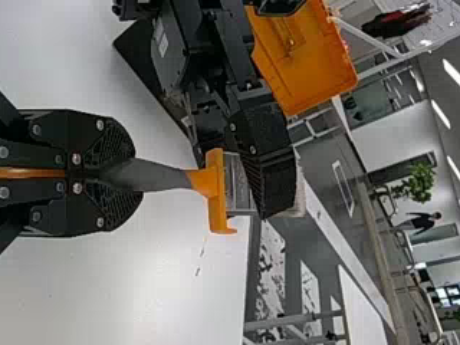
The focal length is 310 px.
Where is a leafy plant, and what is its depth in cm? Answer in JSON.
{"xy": [414, 189], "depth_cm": 674.8}
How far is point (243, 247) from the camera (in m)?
0.65
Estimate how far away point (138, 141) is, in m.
0.50
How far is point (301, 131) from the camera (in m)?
4.35
